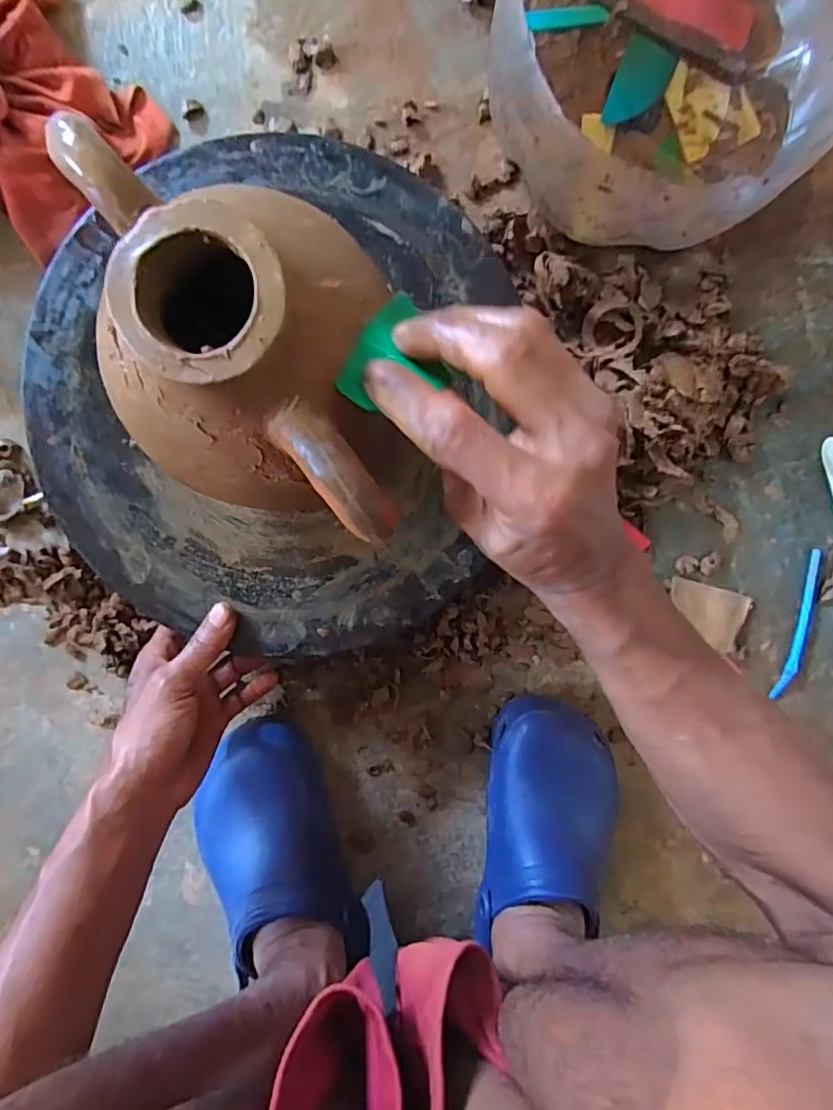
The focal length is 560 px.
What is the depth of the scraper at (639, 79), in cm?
43.1
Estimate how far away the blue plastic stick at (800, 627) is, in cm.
49.9
